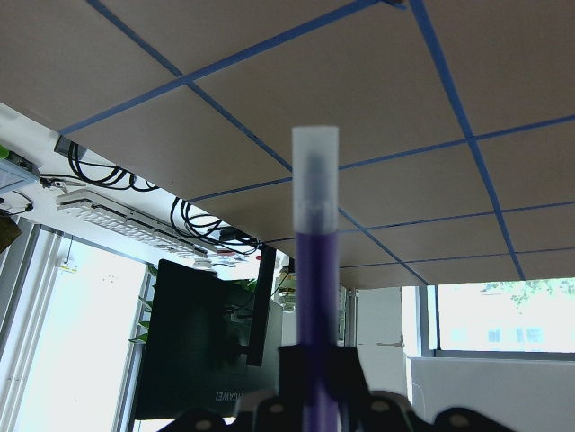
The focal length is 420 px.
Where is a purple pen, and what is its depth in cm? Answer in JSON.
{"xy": [314, 141], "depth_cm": 14.1}
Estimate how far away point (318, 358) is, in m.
0.149
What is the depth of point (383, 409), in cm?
11.1
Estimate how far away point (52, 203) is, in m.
1.028
